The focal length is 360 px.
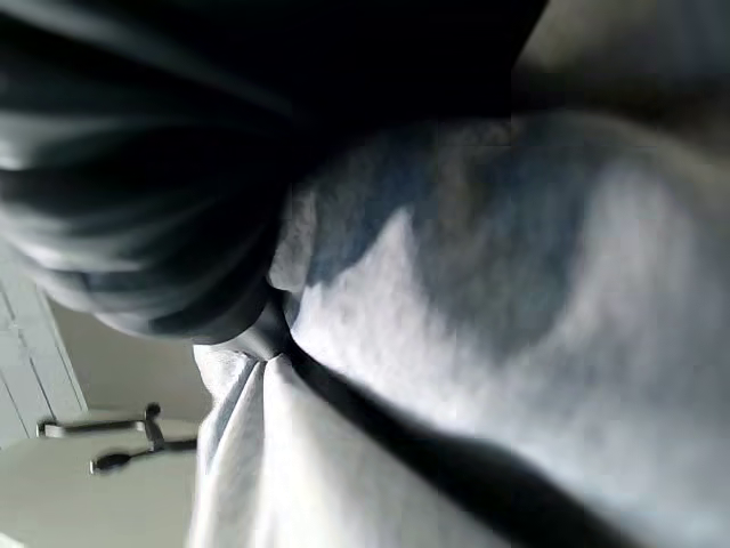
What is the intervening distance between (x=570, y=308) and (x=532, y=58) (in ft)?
0.146

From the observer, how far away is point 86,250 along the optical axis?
0.211ft

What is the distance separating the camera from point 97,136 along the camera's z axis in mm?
49

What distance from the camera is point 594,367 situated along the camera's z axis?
49mm

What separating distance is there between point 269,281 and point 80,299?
0.038 metres

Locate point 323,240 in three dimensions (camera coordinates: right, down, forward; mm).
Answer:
(-5, -10, 69)

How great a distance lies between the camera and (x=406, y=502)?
0.181 ft

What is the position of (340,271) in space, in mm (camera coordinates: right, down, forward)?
(-1, -4, 68)

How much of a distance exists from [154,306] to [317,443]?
0.126 feet

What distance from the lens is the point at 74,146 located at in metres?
0.047

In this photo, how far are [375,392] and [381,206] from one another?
32mm

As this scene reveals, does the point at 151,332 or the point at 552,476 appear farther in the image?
the point at 151,332

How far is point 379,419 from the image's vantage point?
0.065 meters

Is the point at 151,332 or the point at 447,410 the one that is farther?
the point at 151,332

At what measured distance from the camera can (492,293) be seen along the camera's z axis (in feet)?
0.175

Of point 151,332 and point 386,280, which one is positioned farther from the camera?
point 151,332

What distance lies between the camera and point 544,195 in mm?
51

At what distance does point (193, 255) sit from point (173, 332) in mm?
34

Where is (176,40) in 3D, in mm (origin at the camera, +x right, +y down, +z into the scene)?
(-18, -27, 38)

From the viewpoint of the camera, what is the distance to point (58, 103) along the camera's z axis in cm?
3.8
